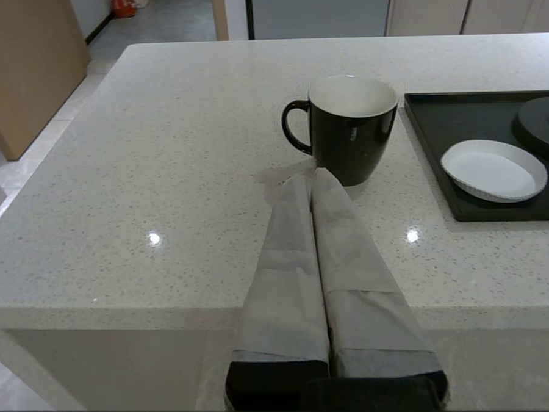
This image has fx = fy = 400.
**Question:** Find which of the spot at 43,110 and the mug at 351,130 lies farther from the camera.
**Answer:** The spot at 43,110

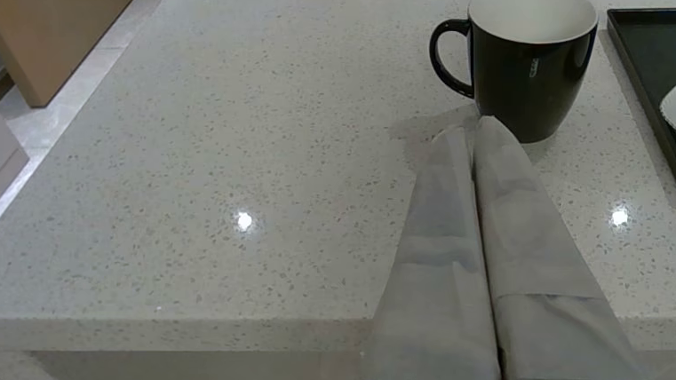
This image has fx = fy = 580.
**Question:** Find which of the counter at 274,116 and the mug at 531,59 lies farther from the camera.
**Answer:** The counter

